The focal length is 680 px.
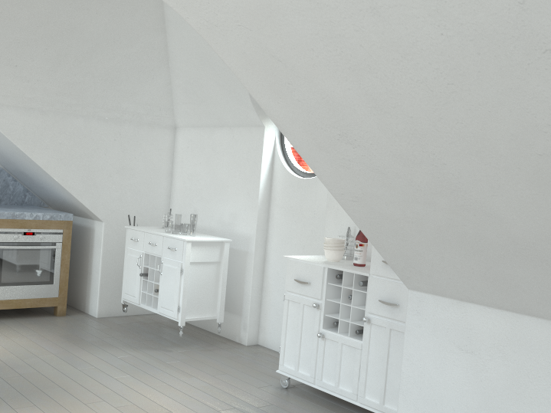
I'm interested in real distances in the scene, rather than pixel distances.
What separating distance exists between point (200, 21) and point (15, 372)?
3.02 metres

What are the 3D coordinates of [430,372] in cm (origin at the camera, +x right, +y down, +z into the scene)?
(80, 86, 353)

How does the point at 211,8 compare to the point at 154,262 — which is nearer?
the point at 211,8

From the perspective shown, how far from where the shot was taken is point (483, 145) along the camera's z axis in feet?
7.50

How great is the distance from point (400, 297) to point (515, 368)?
0.88 m

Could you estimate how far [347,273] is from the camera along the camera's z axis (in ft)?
14.2

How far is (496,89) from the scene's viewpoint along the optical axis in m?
2.03

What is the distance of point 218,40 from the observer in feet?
8.64

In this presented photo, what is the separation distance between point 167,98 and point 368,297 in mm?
3108

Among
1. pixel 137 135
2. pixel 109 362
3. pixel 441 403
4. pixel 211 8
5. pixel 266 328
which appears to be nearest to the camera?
pixel 211 8

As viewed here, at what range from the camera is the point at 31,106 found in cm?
577

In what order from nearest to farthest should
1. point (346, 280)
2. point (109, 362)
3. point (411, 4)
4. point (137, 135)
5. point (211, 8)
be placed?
1. point (411, 4)
2. point (211, 8)
3. point (346, 280)
4. point (109, 362)
5. point (137, 135)

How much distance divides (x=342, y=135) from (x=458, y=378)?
148cm

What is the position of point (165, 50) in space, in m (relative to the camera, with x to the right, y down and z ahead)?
(-0.93, -1.31, 5.73)

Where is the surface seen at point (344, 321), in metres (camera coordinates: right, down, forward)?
(0.44, 0.74, 4.36)

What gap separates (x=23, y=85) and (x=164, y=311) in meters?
2.22

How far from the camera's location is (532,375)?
312 cm

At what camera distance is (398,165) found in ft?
8.78

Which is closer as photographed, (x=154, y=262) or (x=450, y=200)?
(x=450, y=200)

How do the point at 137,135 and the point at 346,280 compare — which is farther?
the point at 137,135

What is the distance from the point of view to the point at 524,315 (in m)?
3.16

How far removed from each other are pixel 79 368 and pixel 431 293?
2.58 meters

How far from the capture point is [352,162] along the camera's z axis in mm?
2857
